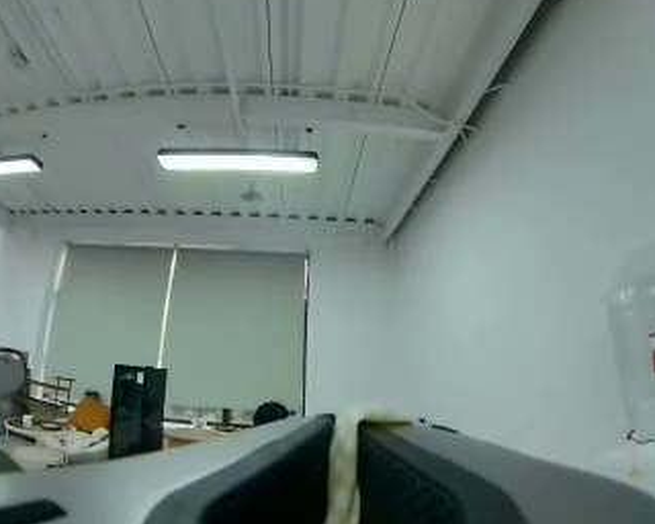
Which is the more distant of the spot at pixel (101, 117) and the spot at pixel (123, 222)?
(A) the spot at pixel (101, 117)
(B) the spot at pixel (123, 222)
Answer: (B)
Which is the more distant of the spot at pixel (561, 457) and the spot at pixel (373, 334)?
(A) the spot at pixel (373, 334)
(B) the spot at pixel (561, 457)
Answer: (A)
Which is the more distant of the spot at pixel (377, 119) and the spot at pixel (314, 285)?
(A) the spot at pixel (377, 119)
(B) the spot at pixel (314, 285)
Answer: (B)
Estimate the real-world distance between the spot at pixel (377, 119) and the spot at pixel (314, 285).
(A) 390 centimeters
(B) 657 centimeters
(C) 231 centimeters
Answer: (C)
please estimate depth for the spot at pixel (496, 248)
(A) 180 centimeters
(B) 48 centimeters
(C) 93 centimeters
Answer: (A)
Between the spot at pixel (561, 457) and the spot at pixel (496, 248), what's the distance?
(A) 88 centimeters
(B) 174 centimeters
(C) 124 centimeters
(D) 244 centimeters
Answer: (C)
